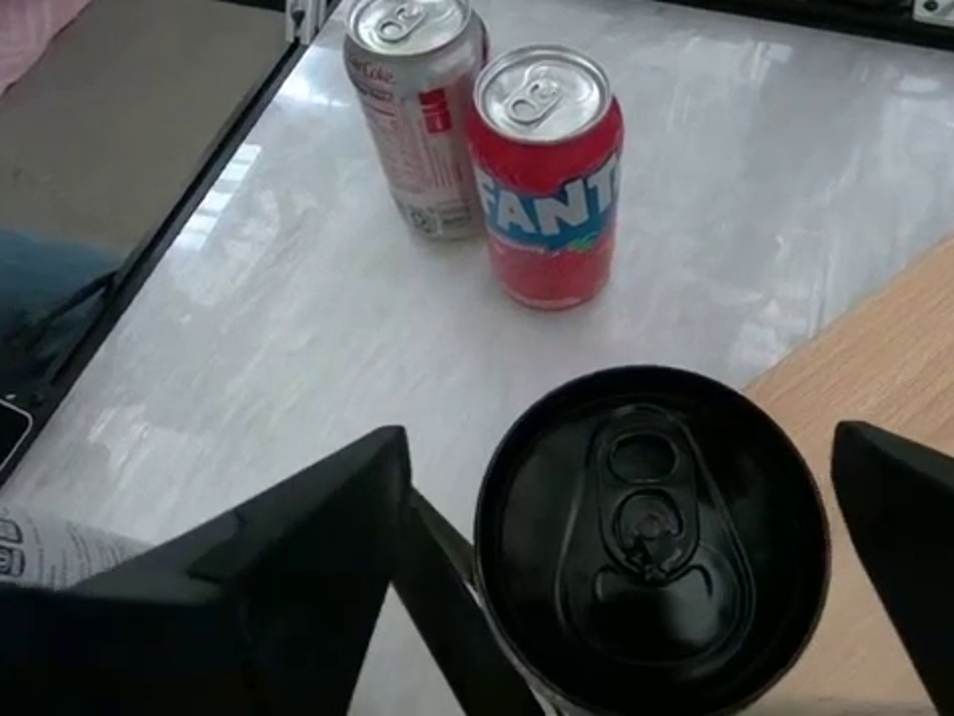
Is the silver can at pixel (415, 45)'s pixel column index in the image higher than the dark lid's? No.
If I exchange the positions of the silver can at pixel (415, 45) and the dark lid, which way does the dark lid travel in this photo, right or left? Left.
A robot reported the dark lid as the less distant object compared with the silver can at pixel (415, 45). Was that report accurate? Yes.
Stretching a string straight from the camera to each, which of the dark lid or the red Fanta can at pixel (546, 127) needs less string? The dark lid.
